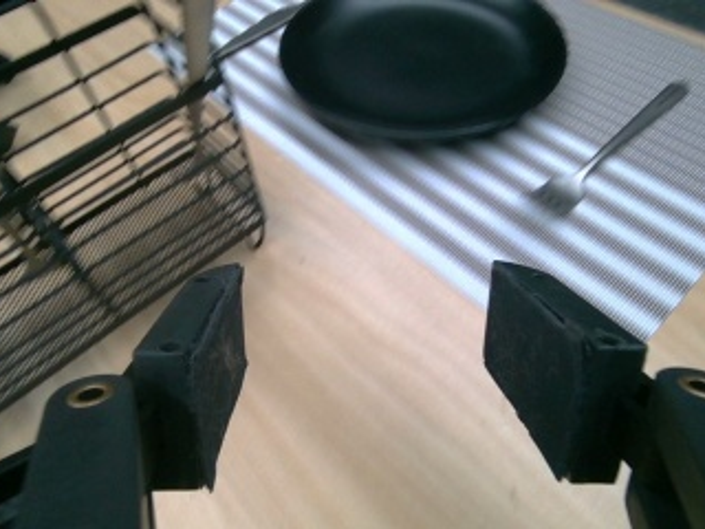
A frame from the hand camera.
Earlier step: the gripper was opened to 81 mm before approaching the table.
1. I want to know how far the plate located at x=424, y=56 is from the camera. Answer in cm. No need to be exact. Leave out the unit.
38
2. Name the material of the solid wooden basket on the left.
It isn't wooden; it looks like black wire.
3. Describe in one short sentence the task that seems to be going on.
The gripper seems to be setting a place at the table.
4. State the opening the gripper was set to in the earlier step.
81 mm
5. If I'm looking through this camera, how far away is the surface at x=360, y=181 in cm? No need to be exact. Leave out the unit.
33
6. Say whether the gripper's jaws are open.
Yes, they are open.
7. Identify whichever of the basket located at x=27, y=199 and the fork located at x=600, y=150 lies farther from the camera.
fork
